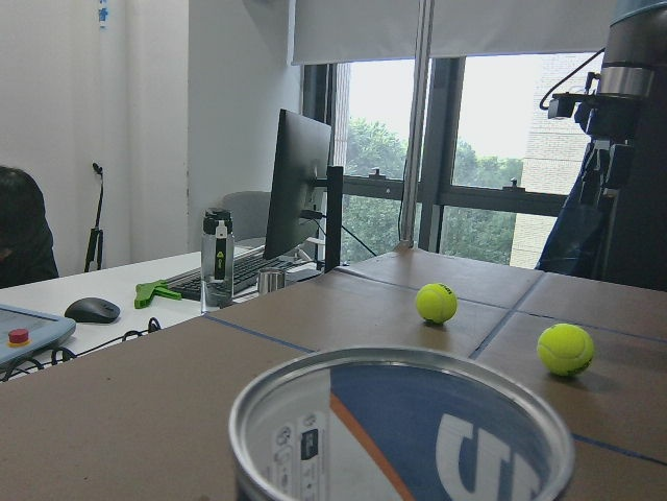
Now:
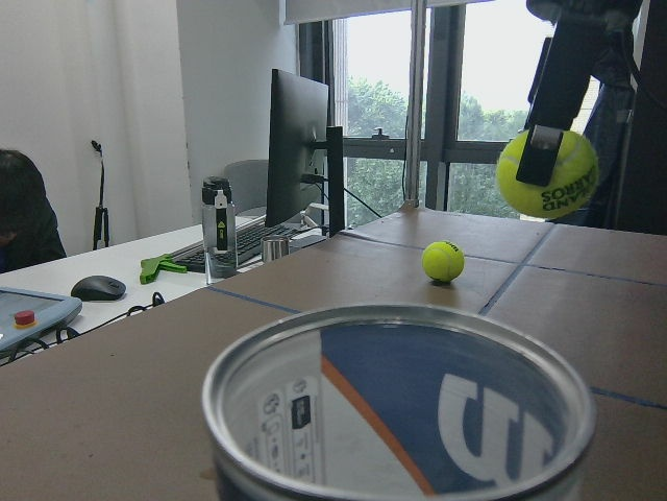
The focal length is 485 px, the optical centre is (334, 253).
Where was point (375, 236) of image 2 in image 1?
[370, 274]
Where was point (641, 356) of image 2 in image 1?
[625, 407]
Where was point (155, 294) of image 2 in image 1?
[152, 320]
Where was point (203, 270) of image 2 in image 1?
[198, 298]
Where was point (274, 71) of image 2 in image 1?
[282, 111]
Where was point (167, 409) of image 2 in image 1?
[162, 436]
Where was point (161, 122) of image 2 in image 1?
[163, 150]
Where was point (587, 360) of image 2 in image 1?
[573, 408]
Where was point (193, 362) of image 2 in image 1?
[189, 390]
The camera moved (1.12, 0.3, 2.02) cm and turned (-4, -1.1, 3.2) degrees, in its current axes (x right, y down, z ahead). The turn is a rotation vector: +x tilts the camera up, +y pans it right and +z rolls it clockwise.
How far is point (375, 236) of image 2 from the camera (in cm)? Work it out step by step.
In image 1: (370, 274)
Lens distortion: small
With the camera's turn undone = (370, 274) rotated by (4, 1.1, -3.2) degrees = (380, 238)
Shift in x = 380 - 375 = 5 px, too small to triangulate
Depth by eye ≈ 108.9 cm
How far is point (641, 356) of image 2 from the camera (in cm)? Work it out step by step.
In image 1: (625, 407)
Lens distortion: small
With the camera's turn undone = (625, 407) rotated by (4, 1.1, -3.2) degrees = (639, 356)
Shift in x = 639 - 641 = -2 px, too small to triangulate
Depth by eye ≈ 54.5 cm
